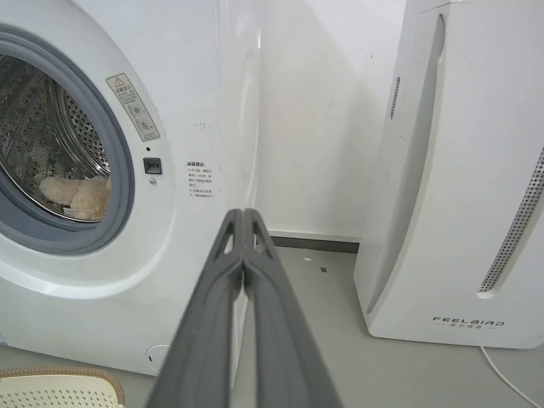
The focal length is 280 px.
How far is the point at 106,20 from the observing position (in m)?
0.260

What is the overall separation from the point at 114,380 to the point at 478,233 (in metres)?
0.652

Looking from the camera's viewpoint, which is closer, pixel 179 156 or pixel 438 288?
pixel 179 156

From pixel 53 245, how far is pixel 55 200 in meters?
0.146

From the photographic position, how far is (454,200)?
1.602 feet

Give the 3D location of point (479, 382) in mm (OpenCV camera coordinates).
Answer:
(431, 372, 615)

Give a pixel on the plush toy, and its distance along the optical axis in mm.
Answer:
[80, 196], 529 mm

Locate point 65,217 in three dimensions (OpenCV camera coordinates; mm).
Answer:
(-411, 27, 510)

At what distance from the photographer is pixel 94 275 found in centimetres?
45.0

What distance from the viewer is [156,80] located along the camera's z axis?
28.3 centimetres

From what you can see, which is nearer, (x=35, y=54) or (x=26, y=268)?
(x=35, y=54)

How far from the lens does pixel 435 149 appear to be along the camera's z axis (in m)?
0.457

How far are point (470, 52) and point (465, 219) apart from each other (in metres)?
0.258

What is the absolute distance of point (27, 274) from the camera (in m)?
0.461

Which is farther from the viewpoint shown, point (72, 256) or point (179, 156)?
point (72, 256)

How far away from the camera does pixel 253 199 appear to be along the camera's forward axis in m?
0.747

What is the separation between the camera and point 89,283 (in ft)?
1.502

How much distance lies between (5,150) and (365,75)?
0.827 metres
